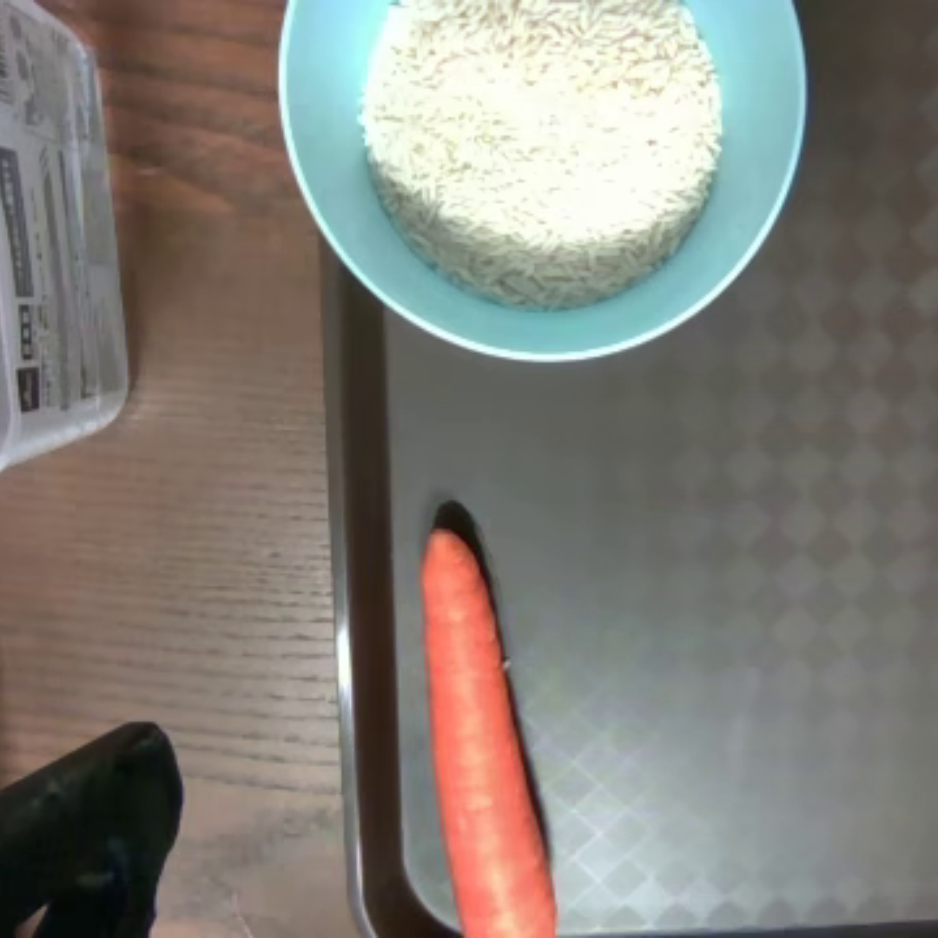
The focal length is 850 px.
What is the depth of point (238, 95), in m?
0.23
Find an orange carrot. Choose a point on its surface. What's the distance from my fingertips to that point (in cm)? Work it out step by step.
Where the fingertips would meet: at (574, 769), depth ≈ 9.5 cm
Orange carrot: at (491, 832), depth ≈ 25.0 cm
Forward = object depth - fingertip depth = 25.0 - 9.5 = 15.5 cm
Right of the fingertips ≈ -2.6 cm
Down from the fingertips ≈ 7.4 cm
Distance = √(forward² + right² + down²) = √(15.5² + (-2.6)² + 7.4²) = 17.4 cm
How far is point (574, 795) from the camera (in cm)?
27.6
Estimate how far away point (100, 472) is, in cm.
24.8
